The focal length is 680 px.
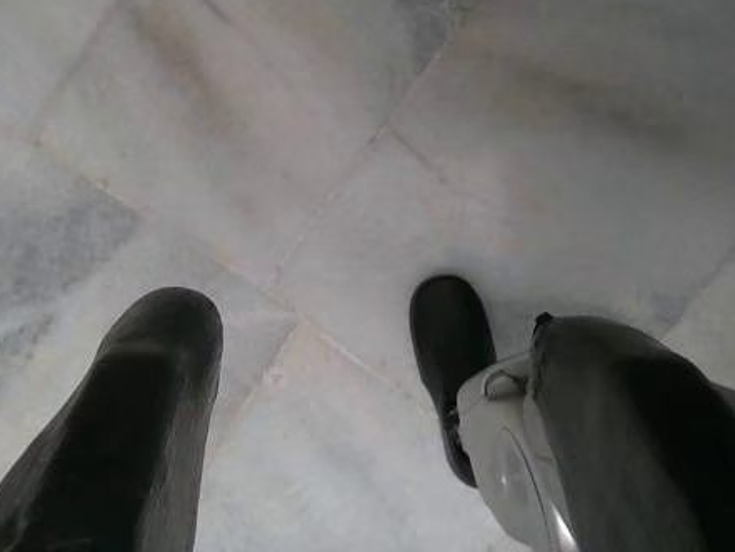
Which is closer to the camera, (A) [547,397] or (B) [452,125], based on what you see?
(A) [547,397]

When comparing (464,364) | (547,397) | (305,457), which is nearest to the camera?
(547,397)

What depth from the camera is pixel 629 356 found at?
84mm

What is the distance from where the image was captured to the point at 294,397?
2.147 ft

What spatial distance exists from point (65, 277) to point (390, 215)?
325 mm

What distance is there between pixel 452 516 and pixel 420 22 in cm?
46.6

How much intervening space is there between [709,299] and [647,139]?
0.513ft

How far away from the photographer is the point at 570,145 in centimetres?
62.7

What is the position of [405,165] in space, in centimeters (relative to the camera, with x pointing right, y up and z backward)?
(3.5, 10.2, -63.2)

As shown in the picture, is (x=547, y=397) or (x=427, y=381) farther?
(x=427, y=381)

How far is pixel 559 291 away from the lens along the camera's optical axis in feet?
2.102

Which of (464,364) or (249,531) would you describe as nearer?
(464,364)

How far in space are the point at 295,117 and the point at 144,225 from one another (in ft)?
0.592

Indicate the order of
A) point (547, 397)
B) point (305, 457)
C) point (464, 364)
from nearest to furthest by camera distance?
1. point (547, 397)
2. point (464, 364)
3. point (305, 457)

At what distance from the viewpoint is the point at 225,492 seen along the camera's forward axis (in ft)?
2.176

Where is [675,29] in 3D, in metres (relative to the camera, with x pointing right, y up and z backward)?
(0.274, 0.220, -0.615)

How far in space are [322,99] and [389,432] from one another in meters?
0.323

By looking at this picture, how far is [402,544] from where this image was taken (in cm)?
66.6

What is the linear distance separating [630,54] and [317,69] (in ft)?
0.927

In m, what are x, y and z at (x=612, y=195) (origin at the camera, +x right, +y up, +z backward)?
(0.222, 0.073, -0.631)

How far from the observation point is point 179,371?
2.93 inches

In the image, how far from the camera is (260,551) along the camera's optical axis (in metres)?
0.668

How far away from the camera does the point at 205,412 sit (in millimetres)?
91
